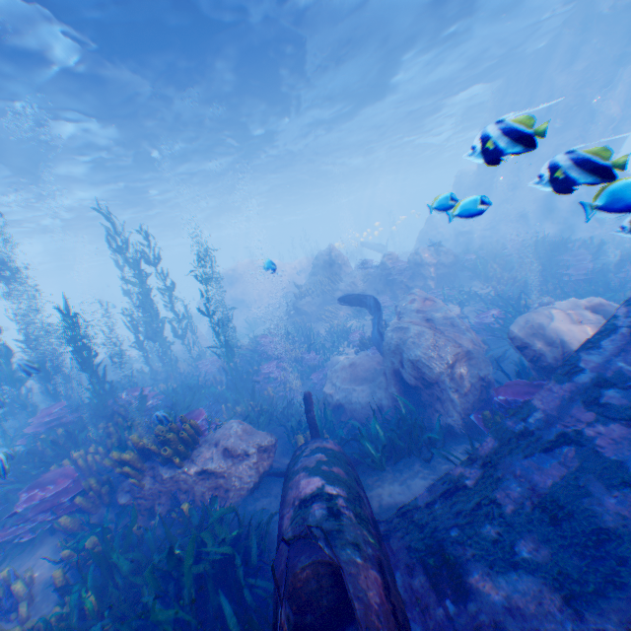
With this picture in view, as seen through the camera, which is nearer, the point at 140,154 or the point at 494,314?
the point at 494,314

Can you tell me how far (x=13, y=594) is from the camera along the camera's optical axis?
17.3 ft

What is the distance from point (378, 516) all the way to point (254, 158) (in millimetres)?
25309

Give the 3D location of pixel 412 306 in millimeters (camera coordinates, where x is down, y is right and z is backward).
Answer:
(-326, 3376, -10969)

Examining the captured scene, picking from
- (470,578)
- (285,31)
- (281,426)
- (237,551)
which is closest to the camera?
(470,578)

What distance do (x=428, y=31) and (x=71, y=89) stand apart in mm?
15169

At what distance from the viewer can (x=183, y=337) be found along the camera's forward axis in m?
15.2

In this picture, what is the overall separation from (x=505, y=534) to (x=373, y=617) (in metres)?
2.08

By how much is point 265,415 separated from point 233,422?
1.90 m

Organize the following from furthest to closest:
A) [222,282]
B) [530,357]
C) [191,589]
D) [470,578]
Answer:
[222,282] → [530,357] → [191,589] → [470,578]

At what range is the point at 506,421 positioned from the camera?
497cm

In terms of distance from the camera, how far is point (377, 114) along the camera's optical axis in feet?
73.4

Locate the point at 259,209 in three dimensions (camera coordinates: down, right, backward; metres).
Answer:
(-15.30, -8.04, -45.53)

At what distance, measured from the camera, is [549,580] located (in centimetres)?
308

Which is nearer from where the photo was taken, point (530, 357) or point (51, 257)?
point (530, 357)

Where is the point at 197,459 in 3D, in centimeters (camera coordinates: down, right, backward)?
(298, -243, -650)

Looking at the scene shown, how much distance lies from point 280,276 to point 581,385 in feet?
77.1

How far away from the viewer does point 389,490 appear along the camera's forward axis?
575 centimetres

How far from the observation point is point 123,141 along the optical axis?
16.7 metres

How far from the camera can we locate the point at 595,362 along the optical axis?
469 cm

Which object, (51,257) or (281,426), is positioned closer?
(281,426)

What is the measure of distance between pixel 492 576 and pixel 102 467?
8.52 m

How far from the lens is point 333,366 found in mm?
10547
